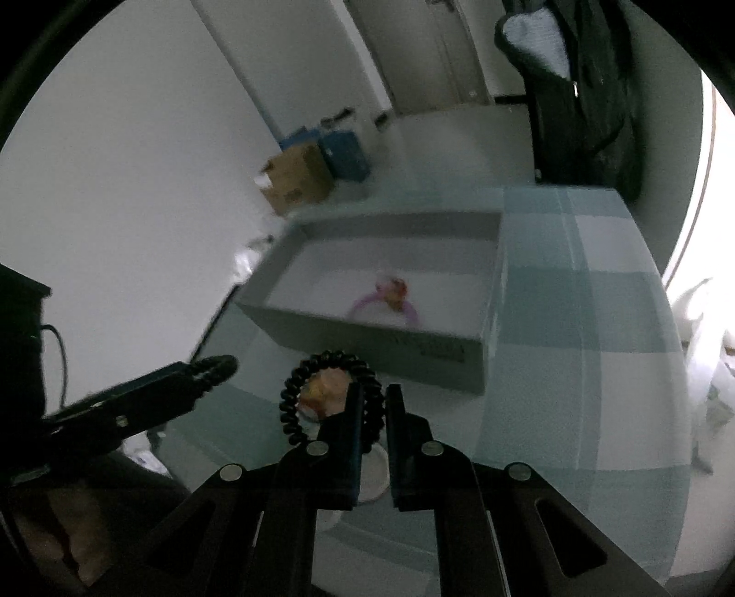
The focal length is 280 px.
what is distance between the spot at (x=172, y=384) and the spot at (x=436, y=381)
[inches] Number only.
5.5

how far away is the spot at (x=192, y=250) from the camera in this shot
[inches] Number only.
33.9

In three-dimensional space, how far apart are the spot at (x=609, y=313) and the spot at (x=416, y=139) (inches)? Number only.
68.7

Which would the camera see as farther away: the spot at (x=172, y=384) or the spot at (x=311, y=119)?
spot at (x=311, y=119)

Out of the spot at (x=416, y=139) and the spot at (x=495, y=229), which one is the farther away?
spot at (x=416, y=139)

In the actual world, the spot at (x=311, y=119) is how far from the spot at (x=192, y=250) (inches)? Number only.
40.1

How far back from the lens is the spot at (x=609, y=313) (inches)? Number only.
5.7

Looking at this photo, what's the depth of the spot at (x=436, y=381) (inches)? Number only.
6.4

